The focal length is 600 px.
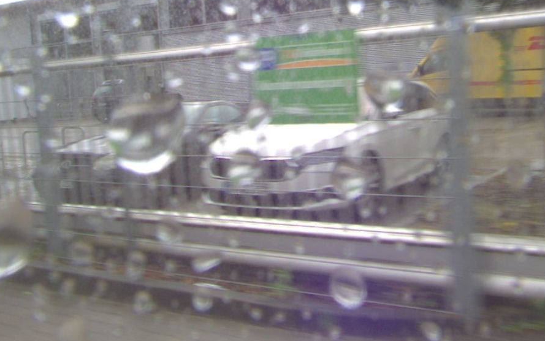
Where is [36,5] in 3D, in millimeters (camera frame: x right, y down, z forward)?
(-13892, -9411, 35661)

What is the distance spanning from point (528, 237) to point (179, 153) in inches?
107

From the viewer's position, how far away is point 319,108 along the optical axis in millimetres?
3418

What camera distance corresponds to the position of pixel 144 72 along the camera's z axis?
4503 millimetres

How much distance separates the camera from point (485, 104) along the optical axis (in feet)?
10.3

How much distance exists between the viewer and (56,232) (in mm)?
4928

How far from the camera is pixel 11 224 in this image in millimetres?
5543

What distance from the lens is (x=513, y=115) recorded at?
3.02 m

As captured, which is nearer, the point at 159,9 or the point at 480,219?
the point at 480,219

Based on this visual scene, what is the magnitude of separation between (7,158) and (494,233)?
4.23 metres

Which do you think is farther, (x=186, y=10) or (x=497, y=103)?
(x=186, y=10)

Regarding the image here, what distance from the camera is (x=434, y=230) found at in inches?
189

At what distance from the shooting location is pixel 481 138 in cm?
320

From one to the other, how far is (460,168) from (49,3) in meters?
36.1

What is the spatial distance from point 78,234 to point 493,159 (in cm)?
325

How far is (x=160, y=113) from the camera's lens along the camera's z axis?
174 inches

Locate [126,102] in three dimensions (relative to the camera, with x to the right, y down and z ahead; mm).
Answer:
(-1164, -527, 4866)

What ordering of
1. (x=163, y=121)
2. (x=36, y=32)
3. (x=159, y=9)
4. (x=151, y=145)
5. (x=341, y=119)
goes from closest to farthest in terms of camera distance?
(x=341, y=119)
(x=151, y=145)
(x=163, y=121)
(x=159, y=9)
(x=36, y=32)

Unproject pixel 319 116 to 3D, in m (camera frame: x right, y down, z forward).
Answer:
(0.27, -0.30, 3.44)

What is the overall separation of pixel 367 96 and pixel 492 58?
689 millimetres

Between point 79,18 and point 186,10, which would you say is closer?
point 186,10

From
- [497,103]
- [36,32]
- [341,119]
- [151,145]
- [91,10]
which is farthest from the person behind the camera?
[36,32]

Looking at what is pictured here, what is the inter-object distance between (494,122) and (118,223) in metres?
2.90
